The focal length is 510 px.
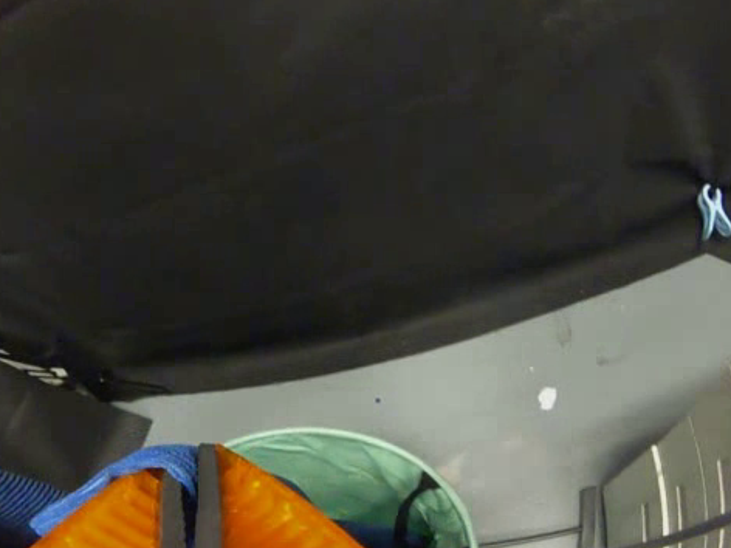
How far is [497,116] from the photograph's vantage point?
28.21 inches

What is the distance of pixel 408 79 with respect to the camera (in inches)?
25.17

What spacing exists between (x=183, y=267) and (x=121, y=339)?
0.29m

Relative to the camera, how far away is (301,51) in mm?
571

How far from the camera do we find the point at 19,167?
572 millimetres

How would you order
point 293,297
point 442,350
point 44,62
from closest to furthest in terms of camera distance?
1. point 44,62
2. point 293,297
3. point 442,350

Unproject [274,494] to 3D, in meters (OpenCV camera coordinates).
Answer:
(-0.019, 0.065, 0.119)

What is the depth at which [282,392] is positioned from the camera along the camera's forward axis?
121.2 centimetres

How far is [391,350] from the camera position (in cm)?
114.1

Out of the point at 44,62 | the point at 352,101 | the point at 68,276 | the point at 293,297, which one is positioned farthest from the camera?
the point at 293,297

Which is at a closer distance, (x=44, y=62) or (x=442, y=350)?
(x=44, y=62)

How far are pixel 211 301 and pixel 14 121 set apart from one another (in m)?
0.51

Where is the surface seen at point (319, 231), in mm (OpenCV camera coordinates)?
(-74, -78, 816)

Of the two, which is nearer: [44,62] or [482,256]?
[44,62]

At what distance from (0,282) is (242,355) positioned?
0.55m

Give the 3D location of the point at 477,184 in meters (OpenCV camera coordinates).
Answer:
(0.194, -0.159, 0.812)

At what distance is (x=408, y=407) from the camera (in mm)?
1086

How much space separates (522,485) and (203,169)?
875 mm

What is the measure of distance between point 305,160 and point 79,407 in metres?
0.86

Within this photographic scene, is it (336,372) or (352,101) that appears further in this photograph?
(336,372)

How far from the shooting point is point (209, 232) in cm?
76.5

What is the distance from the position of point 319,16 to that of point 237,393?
1.02 metres

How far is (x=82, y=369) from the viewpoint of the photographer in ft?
3.36
